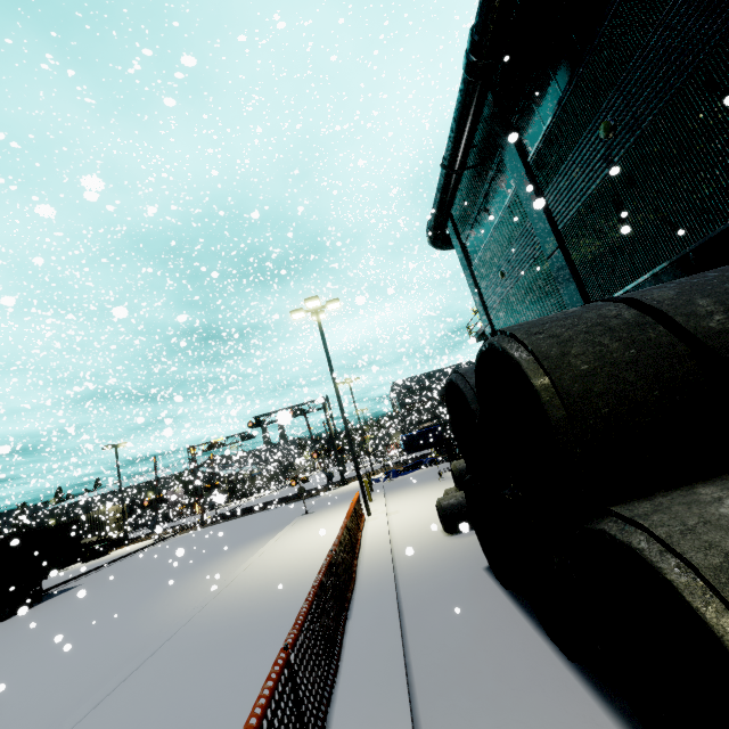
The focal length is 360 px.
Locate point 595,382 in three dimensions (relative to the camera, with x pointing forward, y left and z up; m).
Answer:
(2.99, -1.89, -0.14)

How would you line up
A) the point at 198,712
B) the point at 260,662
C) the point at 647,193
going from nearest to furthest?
1. the point at 198,712
2. the point at 260,662
3. the point at 647,193

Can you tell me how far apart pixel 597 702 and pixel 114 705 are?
22.5 feet

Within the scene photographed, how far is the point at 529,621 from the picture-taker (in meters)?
5.07

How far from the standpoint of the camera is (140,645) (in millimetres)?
8750

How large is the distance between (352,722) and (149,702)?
12.2 feet

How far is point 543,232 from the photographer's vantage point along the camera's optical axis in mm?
12953

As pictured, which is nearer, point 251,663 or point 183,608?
point 251,663

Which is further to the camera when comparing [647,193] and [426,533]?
[426,533]

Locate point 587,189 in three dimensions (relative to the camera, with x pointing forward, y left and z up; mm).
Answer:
(10680, -6525, 5123)

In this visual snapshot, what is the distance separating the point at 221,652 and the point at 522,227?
52.7 ft

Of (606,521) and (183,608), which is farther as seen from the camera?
(183,608)

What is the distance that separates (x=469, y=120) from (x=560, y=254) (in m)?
6.19

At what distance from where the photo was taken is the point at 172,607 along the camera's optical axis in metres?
11.2

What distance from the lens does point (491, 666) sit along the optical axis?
173 inches

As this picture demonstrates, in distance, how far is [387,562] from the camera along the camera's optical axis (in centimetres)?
884

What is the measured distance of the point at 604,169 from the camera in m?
9.88

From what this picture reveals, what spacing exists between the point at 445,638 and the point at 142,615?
10.7m

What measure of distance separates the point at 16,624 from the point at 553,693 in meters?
21.2

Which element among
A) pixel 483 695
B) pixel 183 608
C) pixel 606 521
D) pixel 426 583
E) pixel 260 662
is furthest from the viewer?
pixel 183 608

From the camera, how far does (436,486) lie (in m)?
19.3

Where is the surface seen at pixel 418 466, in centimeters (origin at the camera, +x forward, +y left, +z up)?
(3200, -475, -895)

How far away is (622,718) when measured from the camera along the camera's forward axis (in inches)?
128
